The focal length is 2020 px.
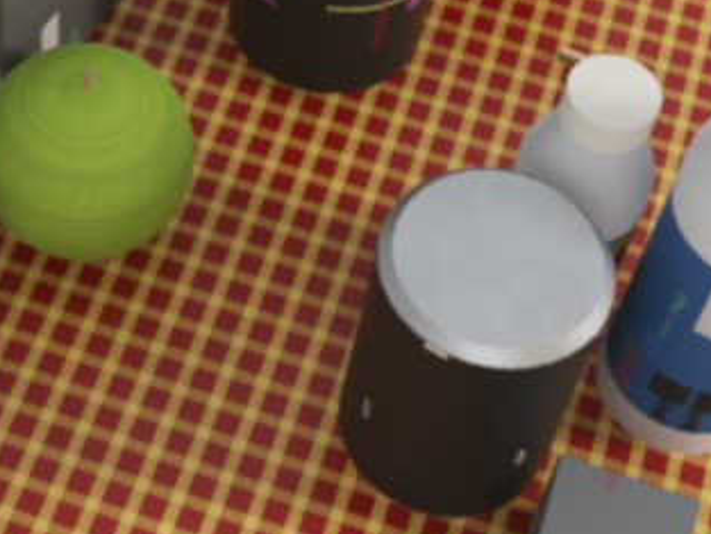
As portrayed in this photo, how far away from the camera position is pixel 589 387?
73.9 cm

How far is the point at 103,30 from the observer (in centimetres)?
80.1

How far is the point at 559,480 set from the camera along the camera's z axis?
0.672 meters

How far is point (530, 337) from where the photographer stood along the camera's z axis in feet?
2.022
